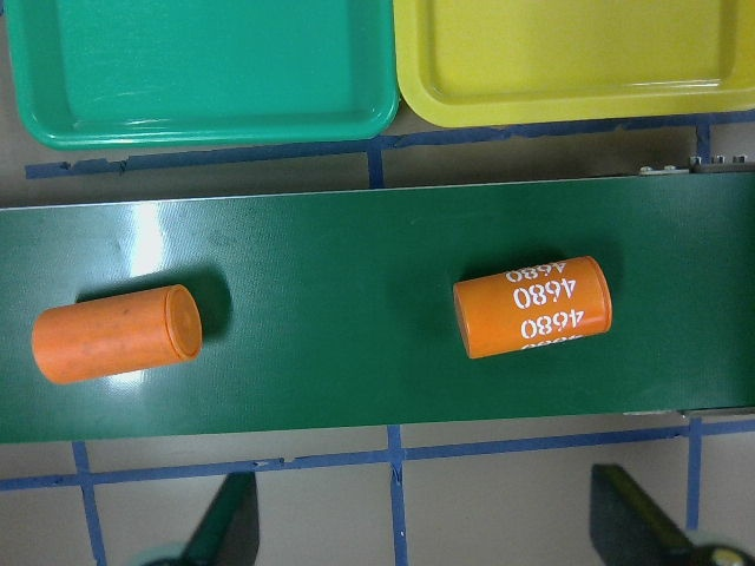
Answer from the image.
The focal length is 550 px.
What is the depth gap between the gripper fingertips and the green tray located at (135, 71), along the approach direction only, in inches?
Approximately 9 inches.

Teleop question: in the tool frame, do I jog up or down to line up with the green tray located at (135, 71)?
You'd move up.

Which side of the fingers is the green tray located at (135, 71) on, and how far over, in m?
Around 0.18 metres to the left.

